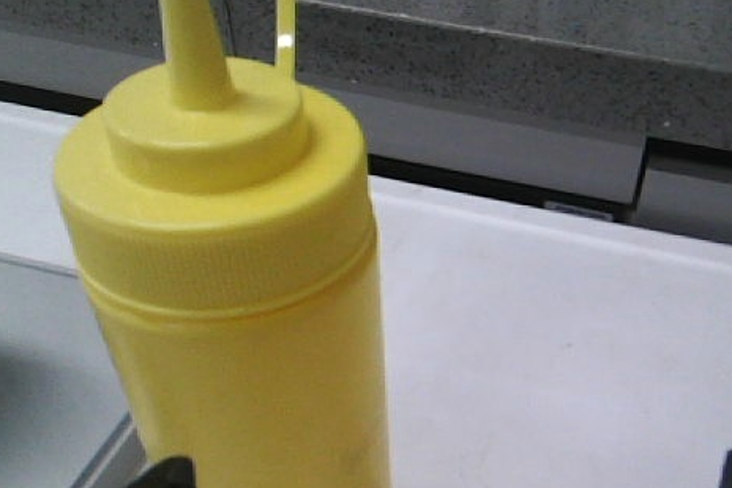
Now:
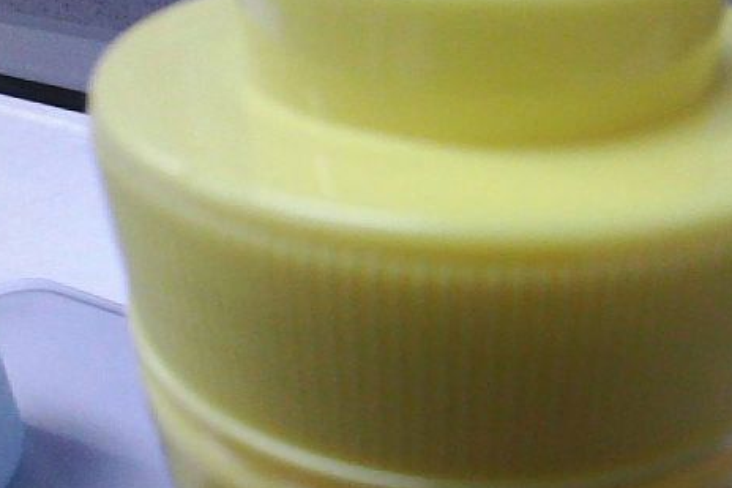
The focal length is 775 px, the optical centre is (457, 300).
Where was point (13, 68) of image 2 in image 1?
out of view
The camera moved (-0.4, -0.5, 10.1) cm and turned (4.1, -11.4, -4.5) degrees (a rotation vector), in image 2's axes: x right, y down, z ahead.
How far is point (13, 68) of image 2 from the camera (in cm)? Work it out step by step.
Same point in image 1: out of view, so can't triangulate
Estimated depth ≈ 49.6 cm
